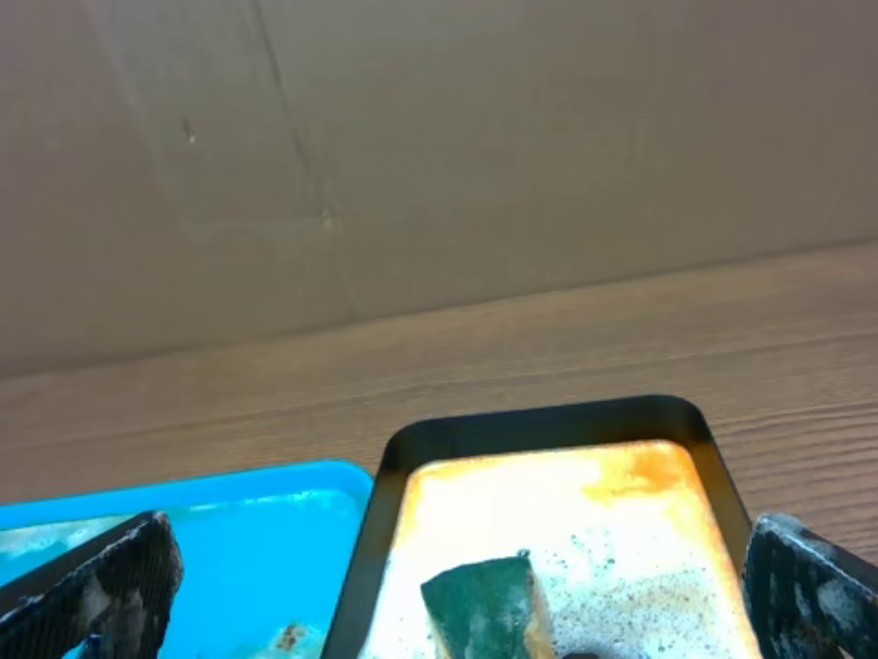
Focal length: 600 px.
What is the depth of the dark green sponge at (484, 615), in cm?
26.7
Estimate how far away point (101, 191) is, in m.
0.597
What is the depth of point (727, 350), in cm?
46.4
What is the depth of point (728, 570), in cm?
27.6
